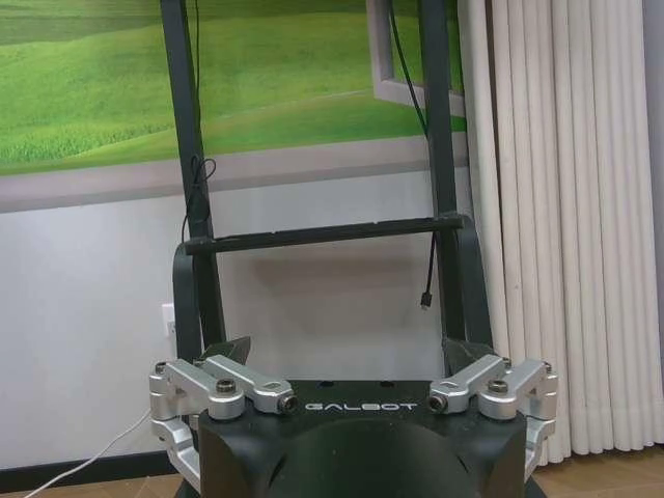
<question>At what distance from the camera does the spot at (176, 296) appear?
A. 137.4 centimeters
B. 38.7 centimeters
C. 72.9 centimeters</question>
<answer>C</answer>
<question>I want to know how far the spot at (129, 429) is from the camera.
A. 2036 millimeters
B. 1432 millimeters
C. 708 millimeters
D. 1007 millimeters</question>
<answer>D</answer>
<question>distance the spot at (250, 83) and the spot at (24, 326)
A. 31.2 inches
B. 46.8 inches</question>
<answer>A</answer>
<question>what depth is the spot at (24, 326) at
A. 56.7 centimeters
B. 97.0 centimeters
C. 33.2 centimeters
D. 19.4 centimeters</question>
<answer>B</answer>
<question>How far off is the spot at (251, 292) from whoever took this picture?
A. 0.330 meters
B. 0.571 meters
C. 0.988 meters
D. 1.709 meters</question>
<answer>C</answer>
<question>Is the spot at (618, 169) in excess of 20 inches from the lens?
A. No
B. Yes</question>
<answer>B</answer>
